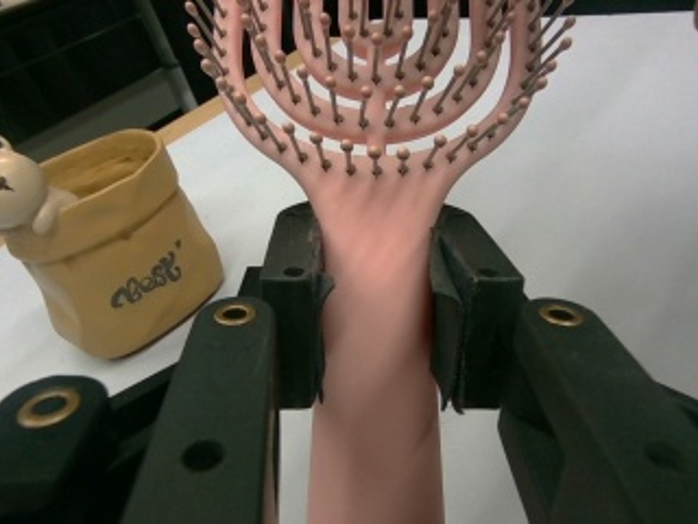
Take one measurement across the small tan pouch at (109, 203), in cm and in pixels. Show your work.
True size ≈ 7.8 cm
Opposite edges: (35, 281), (165, 146)
Apparent size = √((165 − 35)² + (281 − 146)²) = 187 px
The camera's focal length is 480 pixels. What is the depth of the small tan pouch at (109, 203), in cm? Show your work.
Distance = focal length × true size / apparent size = 480 × 7.8 / 187 = 20.0 cm
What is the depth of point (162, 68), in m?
1.668
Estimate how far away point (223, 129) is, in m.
0.406
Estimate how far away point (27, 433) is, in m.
0.056
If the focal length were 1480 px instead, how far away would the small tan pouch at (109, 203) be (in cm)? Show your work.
Distance = focal length × true size / apparent size = 1480 × 7.8 / 187 = 61.7 cm
